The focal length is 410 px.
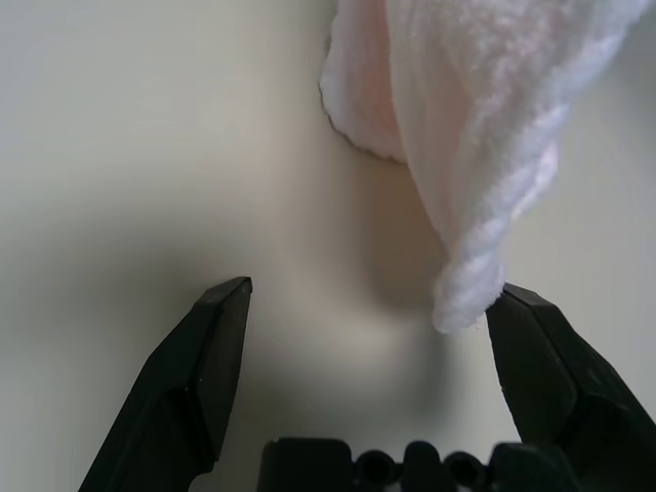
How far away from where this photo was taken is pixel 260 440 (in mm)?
120

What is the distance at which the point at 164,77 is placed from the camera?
15.1 cm

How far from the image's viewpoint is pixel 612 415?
0.227ft

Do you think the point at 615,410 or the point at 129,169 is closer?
the point at 615,410

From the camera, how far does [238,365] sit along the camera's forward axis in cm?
11.0

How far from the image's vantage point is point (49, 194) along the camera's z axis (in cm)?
12.5

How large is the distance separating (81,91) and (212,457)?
128 mm

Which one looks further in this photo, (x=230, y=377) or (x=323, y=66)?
(x=323, y=66)

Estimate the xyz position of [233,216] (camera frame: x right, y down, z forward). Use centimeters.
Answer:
(-3.3, -1.2, 14.1)

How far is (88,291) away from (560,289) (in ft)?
0.562

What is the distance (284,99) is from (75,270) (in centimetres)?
9.9

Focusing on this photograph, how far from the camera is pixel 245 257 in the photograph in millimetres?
137

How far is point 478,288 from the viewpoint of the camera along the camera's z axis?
96mm

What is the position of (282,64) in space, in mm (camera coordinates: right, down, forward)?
(-19, -80, 171)

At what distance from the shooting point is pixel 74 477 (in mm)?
104

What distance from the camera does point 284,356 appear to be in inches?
5.10

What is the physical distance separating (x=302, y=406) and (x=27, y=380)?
0.250 ft

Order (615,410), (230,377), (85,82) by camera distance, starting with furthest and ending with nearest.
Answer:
(85,82) → (230,377) → (615,410)

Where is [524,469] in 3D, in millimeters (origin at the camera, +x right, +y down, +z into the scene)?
(28, 31, 58)

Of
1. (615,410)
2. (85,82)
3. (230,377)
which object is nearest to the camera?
(615,410)

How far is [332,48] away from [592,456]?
0.163m

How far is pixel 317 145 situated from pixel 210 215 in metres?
0.052
